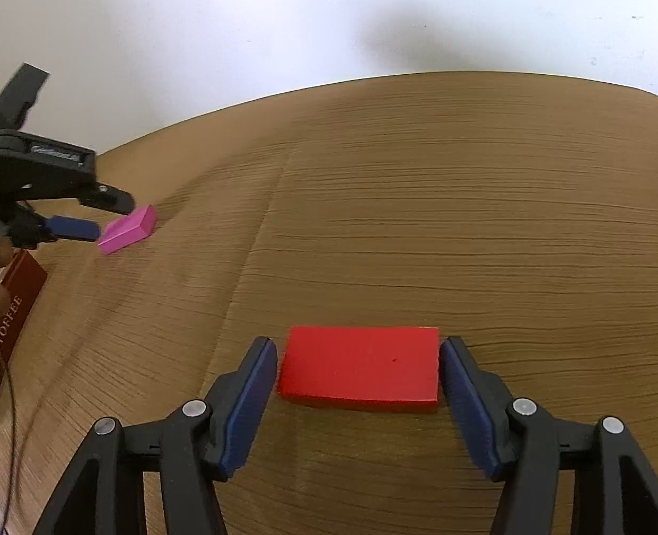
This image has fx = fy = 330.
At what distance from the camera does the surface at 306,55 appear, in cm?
Approximately 39.0 cm.

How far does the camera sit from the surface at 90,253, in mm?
Estimated at 284 mm.

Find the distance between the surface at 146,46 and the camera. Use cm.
Its depth is about 38.7 cm.

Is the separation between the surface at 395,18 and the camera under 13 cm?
No.

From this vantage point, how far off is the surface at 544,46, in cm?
28.0 cm, roughly.

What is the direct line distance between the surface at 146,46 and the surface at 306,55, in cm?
Best guess: 28.7 cm.

